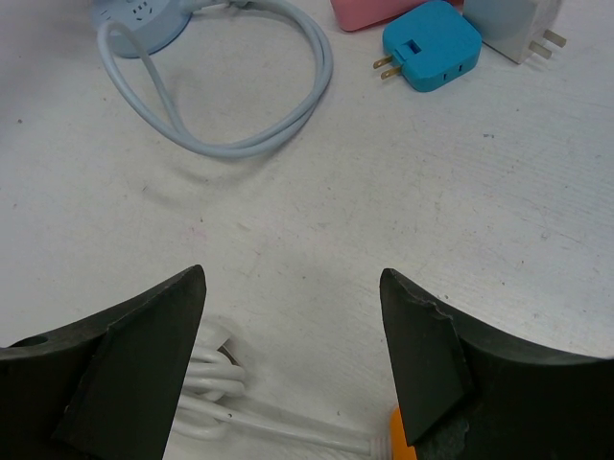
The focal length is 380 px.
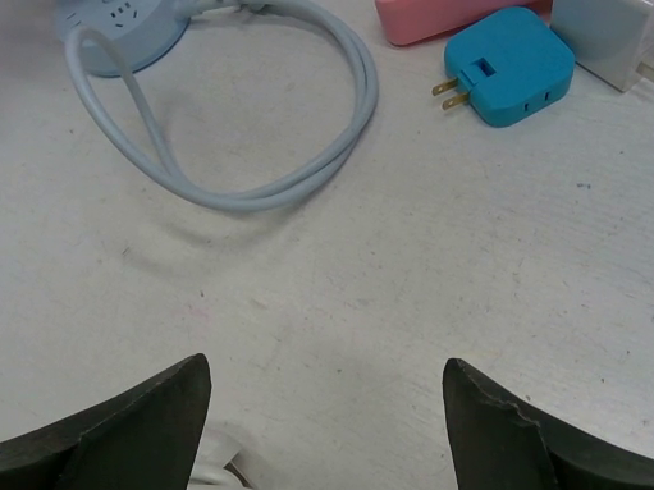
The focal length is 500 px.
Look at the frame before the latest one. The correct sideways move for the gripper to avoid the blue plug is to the left.
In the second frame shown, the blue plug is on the right.
